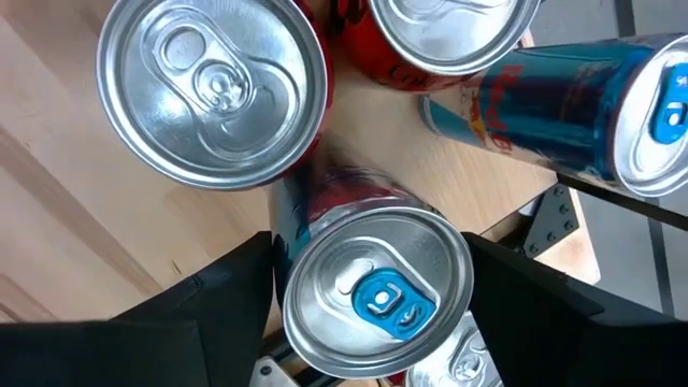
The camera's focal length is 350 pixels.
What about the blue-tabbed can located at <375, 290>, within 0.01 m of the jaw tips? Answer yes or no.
No
